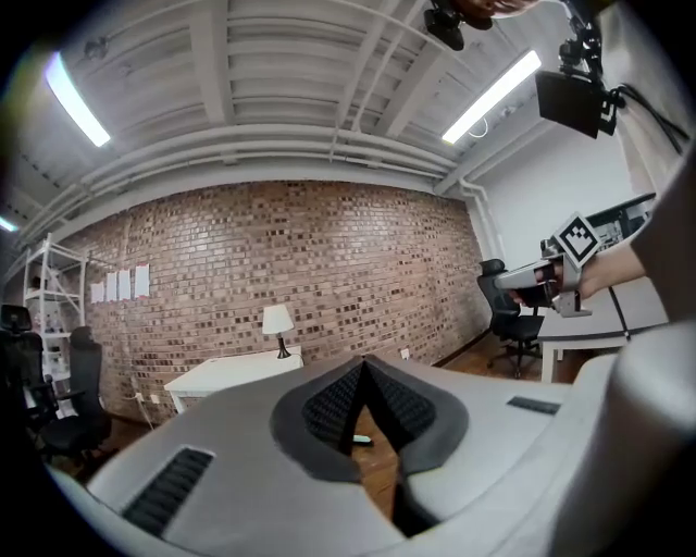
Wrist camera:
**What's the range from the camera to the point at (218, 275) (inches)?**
around 43.3 in

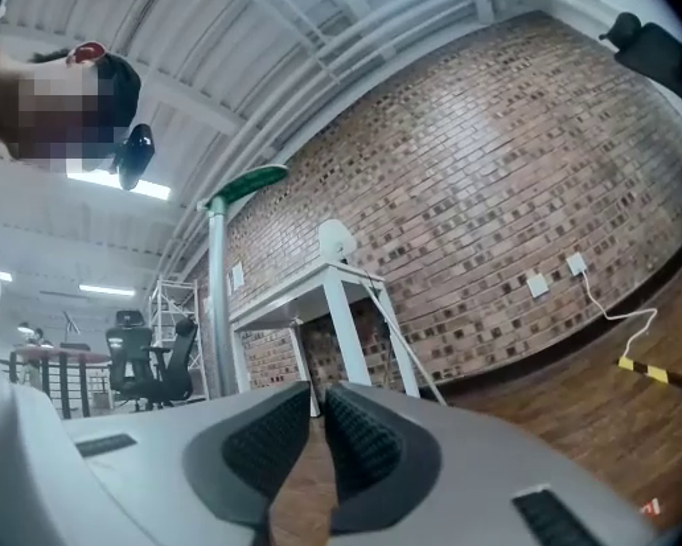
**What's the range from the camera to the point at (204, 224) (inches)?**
around 97.2 in

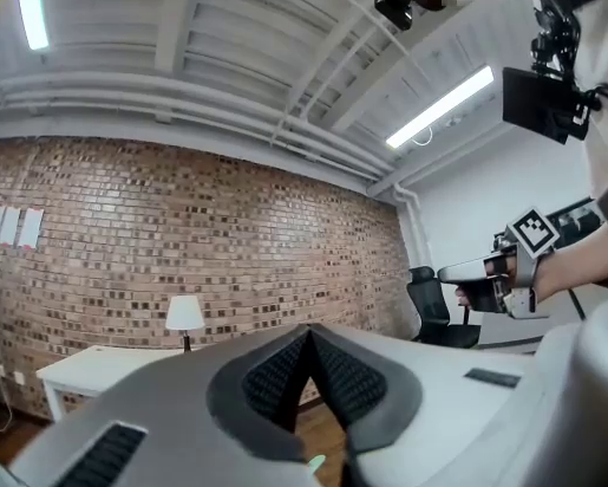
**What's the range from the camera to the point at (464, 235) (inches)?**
around 76.1 in

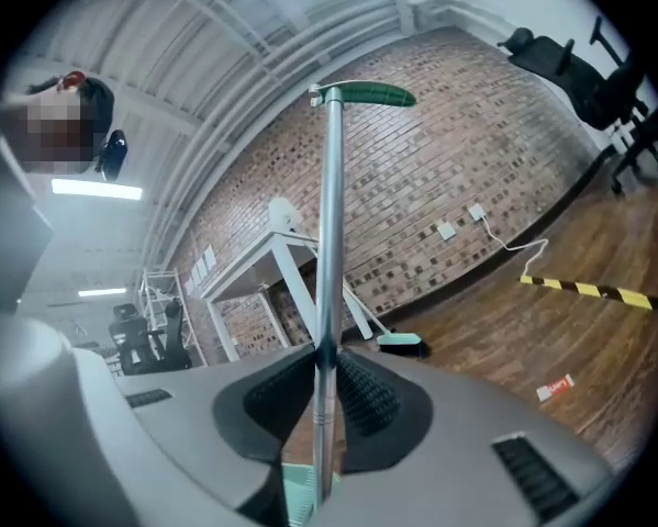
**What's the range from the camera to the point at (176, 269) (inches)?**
around 91.2 in

